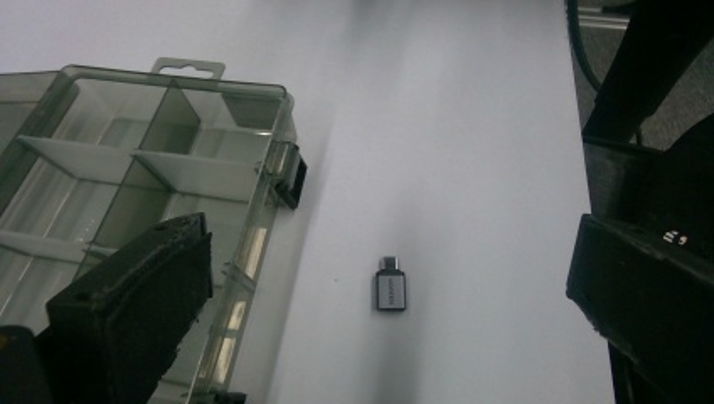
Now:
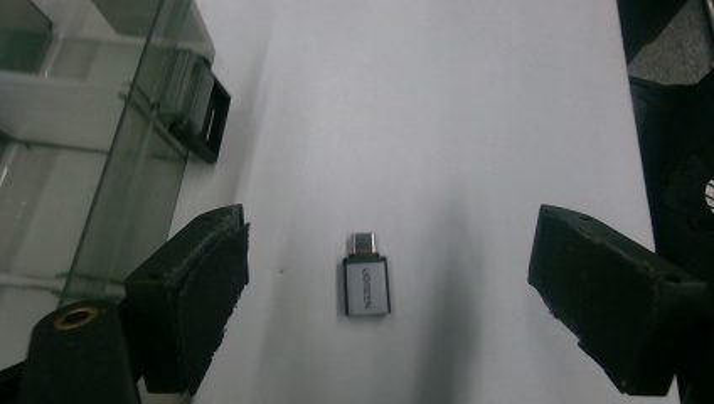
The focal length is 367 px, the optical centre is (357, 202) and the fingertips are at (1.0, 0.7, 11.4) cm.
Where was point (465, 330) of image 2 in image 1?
[457, 323]
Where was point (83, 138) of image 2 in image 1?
[219, 192]
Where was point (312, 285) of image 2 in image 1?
[355, 289]
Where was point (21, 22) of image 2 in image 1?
[181, 119]
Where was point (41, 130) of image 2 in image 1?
[195, 186]
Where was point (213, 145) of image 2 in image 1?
[296, 197]
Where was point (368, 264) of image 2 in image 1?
[393, 276]
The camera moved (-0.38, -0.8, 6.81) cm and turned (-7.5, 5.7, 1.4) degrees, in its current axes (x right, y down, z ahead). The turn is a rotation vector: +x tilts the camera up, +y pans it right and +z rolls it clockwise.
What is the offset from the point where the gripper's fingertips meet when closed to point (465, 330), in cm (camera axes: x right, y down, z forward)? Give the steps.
Same point in image 1: (457, 323)
Lens distortion: small
With the camera's turn undone = (457, 323) rotated by (7.5, -5.7, -1.4) degrees = (418, 268)
Disparity in y = 268 - 330 = -62 px
Pixels from centre = 268 - 202 = 66 px
Depth = (focal length × move down - pixels from centre × move ahead) / disparity = (367 × (-0.8) - 66 × 6.81) / (-62) = (-293.6 - 449.46) / (-62) = -743.06 / (-62) = 12.0 cm
Right of the camera = (x - centre x) × depth / focal length = (465 - 357) × 12.0 / 367 = 3.5 cm
Down from the camera = (y - centre y) × depth / focal length = (330 - 202) × 12.0 / 367 = 4.2 cm
Offset = (right, down, depth) - fingertips = (3.5, 4.2, 12.0) - (1.0, 0.7, 11.4) = (2.5, 3.5, 0.6) cm
If I closed now, would that point be between the fingertips? no
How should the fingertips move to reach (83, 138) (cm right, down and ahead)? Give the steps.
Same point in image 1: (219, 192)
Lens distortion: small
With the camera's turn undone = (219, 192) rotated by (7.5, -5.7, -1.4) degrees = (173, 146)
Disparity in x = 173 - 83 = 90 px
Pixels from centre = 173 - 357 = -184 px
Depth = (focal length × move right - pixels from centre × move ahead) / disparity = (367 × (-0.38) - (-184) × 6.81) / 90 = (-139.46 - (-1253.04)) / 90 = 1113.58 / 90 = 12.4 cm
Right of the camera = (x - centre x) × depth / focal length = (83 - 357) × 12.4 / 367 = -9.3 cm
Down from the camera = (y - centre y) × depth / focal length = (138 - 202) × 12.4 / 367 = -2.2 cm
Offset = (right, down, depth) - fingertips = (-9.3, -2.2, 12.4) - (1.0, 0.7, 11.4) = (-10.3, -2.9, 1.0) cm
If I closed now, would that point be between the fingertips? no
